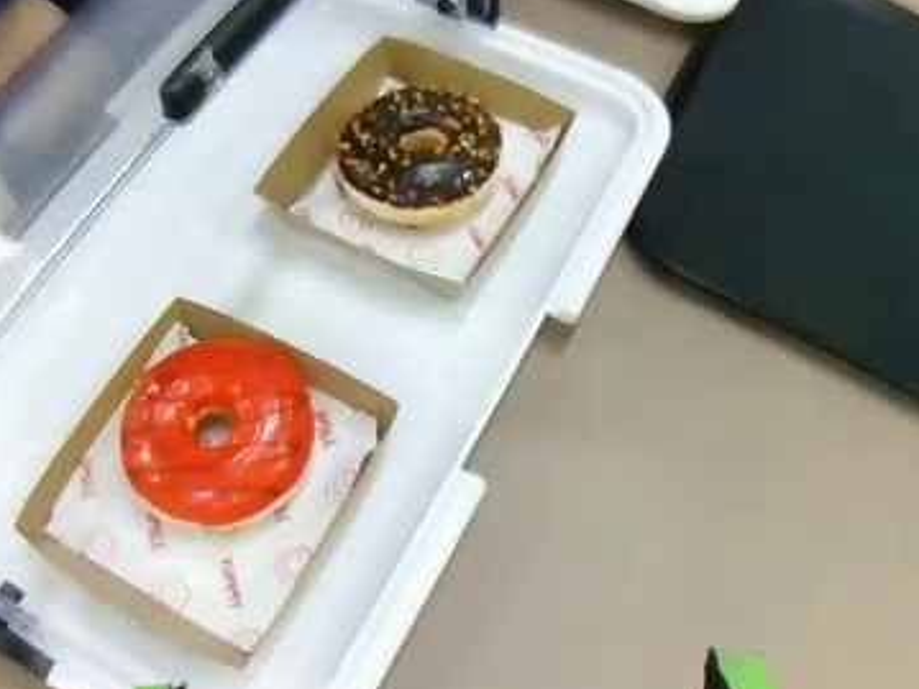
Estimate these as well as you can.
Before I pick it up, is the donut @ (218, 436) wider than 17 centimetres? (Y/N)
N
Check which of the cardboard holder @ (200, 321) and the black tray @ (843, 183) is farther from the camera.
The black tray
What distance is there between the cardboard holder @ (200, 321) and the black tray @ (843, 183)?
41 centimetres
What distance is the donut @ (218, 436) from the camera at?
45 centimetres
